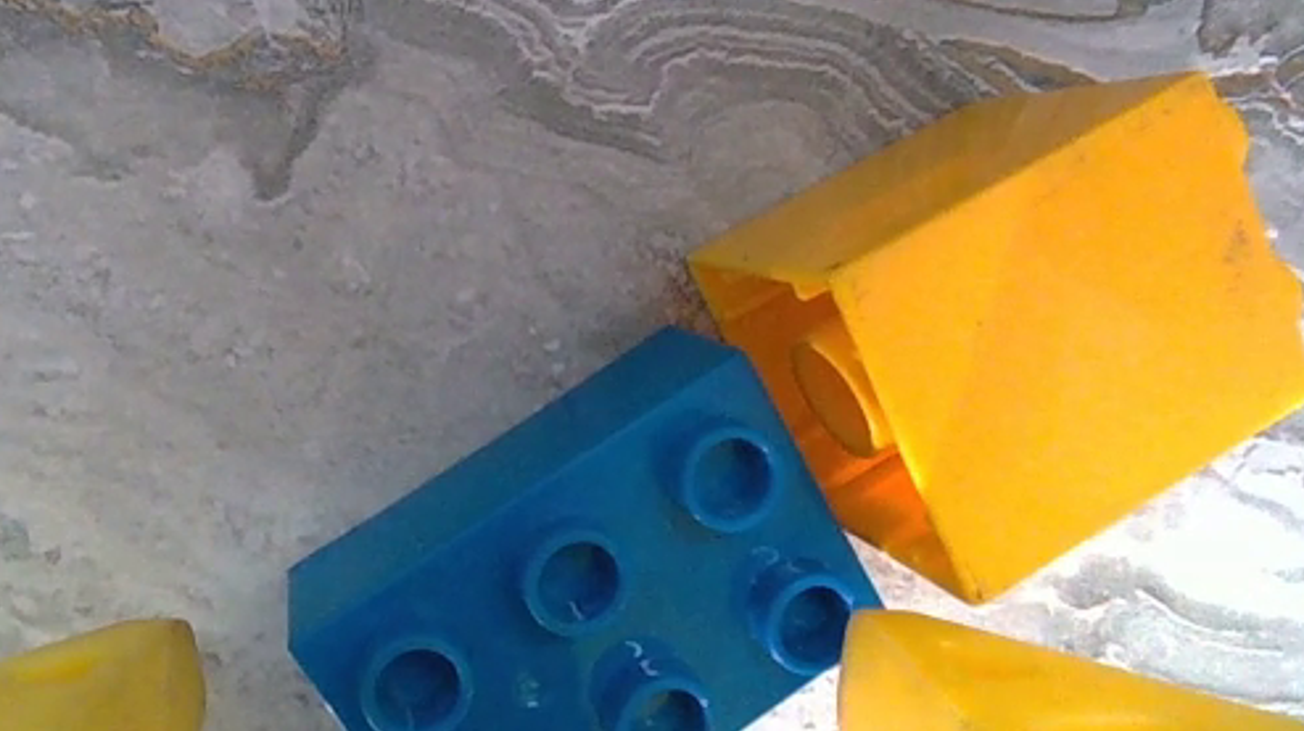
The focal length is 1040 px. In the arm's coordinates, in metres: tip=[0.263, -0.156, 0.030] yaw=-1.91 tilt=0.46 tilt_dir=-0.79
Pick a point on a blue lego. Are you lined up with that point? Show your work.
Blue lego: pixel (632, 573)
Where the gripper would land: (515, 673)
Gap right in the picture: about 0.010 m
Gap up in the picture: about 0.010 m
Picture right, in the arm's axes = (cos(yaw), sin(yaw)) = (cos(-1.91), sin(-1.91)) = (-0.333, -0.943)
Picture up, in the arm's axes = (-sin(yaw), cos(yaw)) = (0.943, -0.333)
Move = gap right * picture right + gap up * picture up = 0.010 * (-0.333, -0.943) + 0.010 * (0.943, -0.333) = (0.006, -0.013) m
Target = tip + move = (0.263, -0.156) + (0.006, -0.013) = (0.269, -0.169) m
Length of the move = sqrt(0.006^2 + (-0.013)^2) = 0.014 m
Lined up (within 0.02 m)? 0.014 < 0.02, so yes
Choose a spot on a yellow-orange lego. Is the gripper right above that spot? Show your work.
Yellow-orange lego: pixel (1020, 320)
Where the gripper would land: (515, 673)
Gap right in the picture: about 0.040 m
Gap up in the picture: about 0.032 m
Picture right, in the arm's axes = (cos(yaw), sin(yaw)) = (cos(-1.91), sin(-1.91)) = (-0.333, -0.943)
Picture up, in the arm's axes = (-sin(yaw), cos(yaw)) = (0.943, -0.333)
Move = gap right * picture right + gap up * picture up = 0.040 * (-0.333, -0.943) + 0.032 * (0.943, -0.333) = (0.017, -0.048) m
Target = tip + move = (0.263, -0.156) + (0.017, -0.048) = (0.280, -0.204) m
Length of the move = sqrt(0.017^2 + (-0.048)^2) = 0.051 m
Lined up (within 0.02 m)? 0.051 >= 0.02, so no
